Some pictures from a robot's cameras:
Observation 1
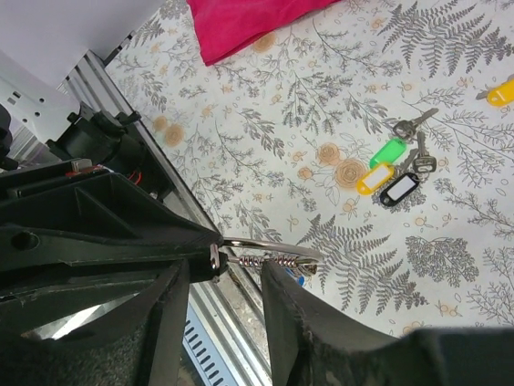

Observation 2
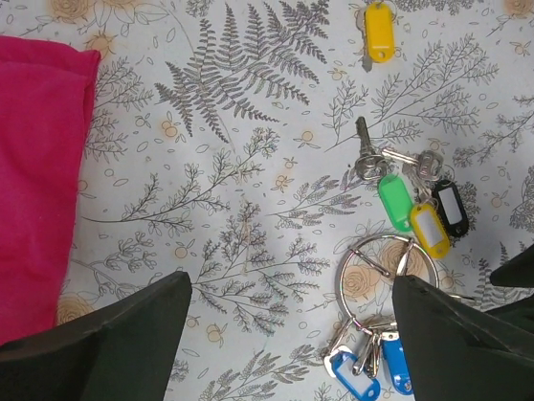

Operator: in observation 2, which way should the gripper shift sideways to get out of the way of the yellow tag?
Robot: left
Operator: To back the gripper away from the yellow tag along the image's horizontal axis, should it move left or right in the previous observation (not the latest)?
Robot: left
